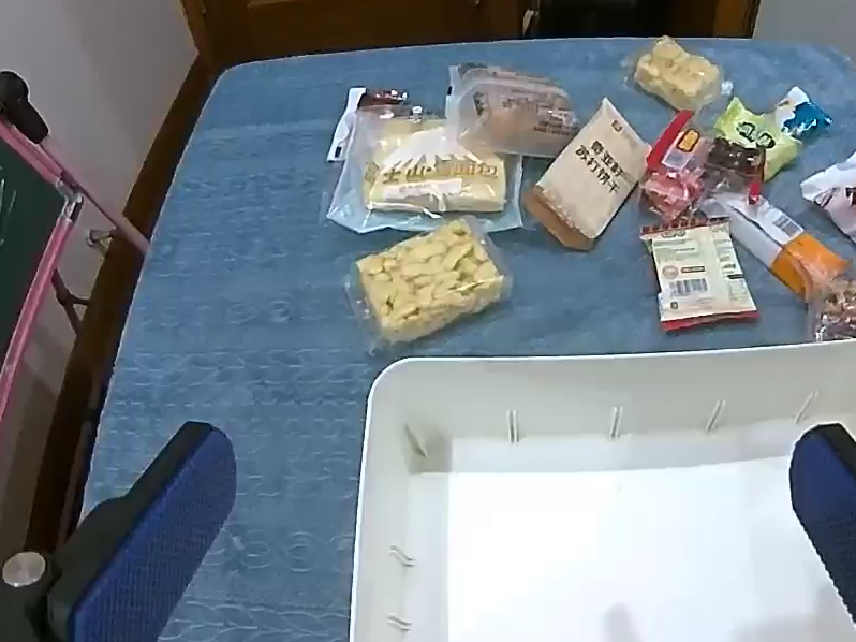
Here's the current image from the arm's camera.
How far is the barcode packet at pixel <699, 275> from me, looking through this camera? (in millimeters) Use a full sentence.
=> From the viewpoint of this photo, the barcode packet at pixel <699, 275> is 437 mm away.
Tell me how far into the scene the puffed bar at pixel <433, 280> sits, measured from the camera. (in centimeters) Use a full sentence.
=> The z-distance from the camera to the puffed bar at pixel <433, 280> is 42.6 cm.
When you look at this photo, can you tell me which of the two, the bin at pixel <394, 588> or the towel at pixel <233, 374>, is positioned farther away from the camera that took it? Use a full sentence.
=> Seen from the camera, of the bin at pixel <394, 588> and the towel at pixel <233, 374> the further one is the towel.
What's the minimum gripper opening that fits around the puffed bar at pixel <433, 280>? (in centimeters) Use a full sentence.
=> The puffed bar at pixel <433, 280> has a width of 6.5 cm.
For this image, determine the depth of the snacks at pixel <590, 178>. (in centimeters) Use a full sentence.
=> The camera is separated from the snacks at pixel <590, 178> by 48.2 cm.
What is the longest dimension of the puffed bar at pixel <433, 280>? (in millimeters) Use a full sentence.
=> End to end, the puffed bar at pixel <433, 280> spans about 92 mm.
